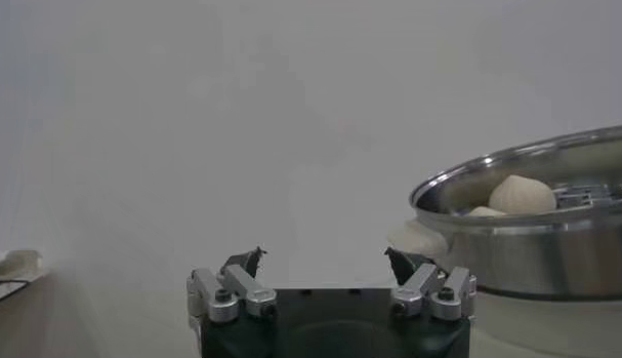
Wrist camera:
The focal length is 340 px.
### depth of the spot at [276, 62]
0.629m

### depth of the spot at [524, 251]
0.282m

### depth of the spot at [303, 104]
0.642m

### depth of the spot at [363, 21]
0.625m

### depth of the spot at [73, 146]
0.621m

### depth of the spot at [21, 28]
0.589m

